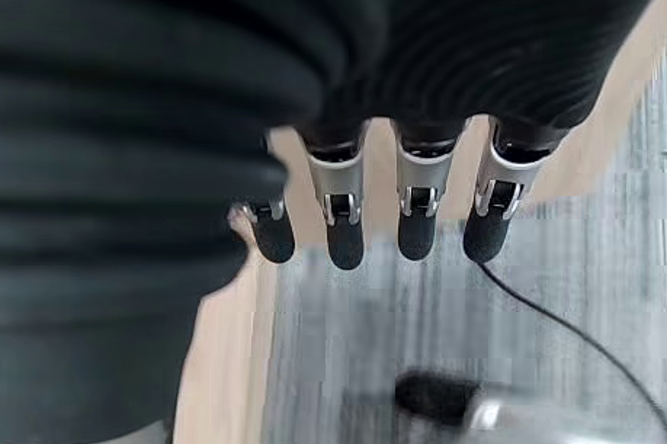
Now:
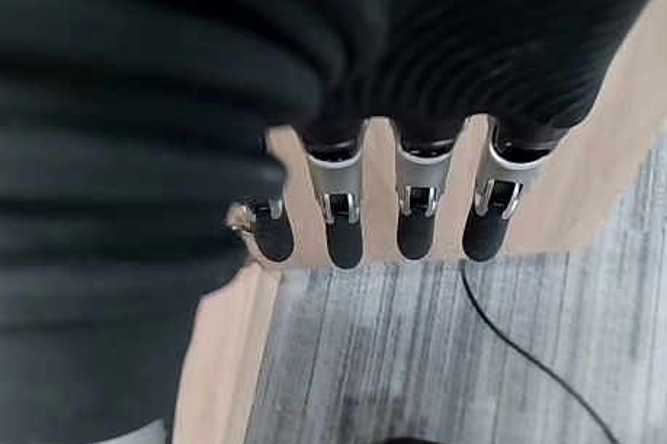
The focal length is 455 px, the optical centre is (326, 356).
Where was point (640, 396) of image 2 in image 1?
[656, 335]
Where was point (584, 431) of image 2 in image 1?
[605, 375]
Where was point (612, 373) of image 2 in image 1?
[626, 315]
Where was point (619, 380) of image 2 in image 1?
[634, 322]
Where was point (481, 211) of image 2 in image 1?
on the gripper
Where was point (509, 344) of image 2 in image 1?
[519, 300]
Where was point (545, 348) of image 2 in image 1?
[557, 299]
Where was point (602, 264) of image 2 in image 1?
[604, 207]
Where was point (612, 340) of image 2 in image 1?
[622, 282]
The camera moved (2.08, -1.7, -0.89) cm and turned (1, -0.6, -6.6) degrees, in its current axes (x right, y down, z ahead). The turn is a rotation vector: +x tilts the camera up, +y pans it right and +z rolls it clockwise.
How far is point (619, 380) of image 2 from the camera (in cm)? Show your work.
Match in image 1: (634, 322)
Lens distortion: small
Corrected for the turn = (634, 322) rotated by (-1, 0.6, 6.6) degrees = (642, 366)
Shift in x = 642 - 619 = 23 px
Pixels from centre = 642 - 326 = 316 px
Depth = (focal length × move right - pixels from centre × move ahead) / shift = (455 × 2.08 - 316 × (-0.89)) / 23 = (946.4 - (-281.24)) / 23 = 1227.64 / 23 = 53.4 cm
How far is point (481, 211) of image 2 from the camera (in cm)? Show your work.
Match in image 1: it moves with the camera, so can't triangulate
Estimated depth ≈ 15.6 cm
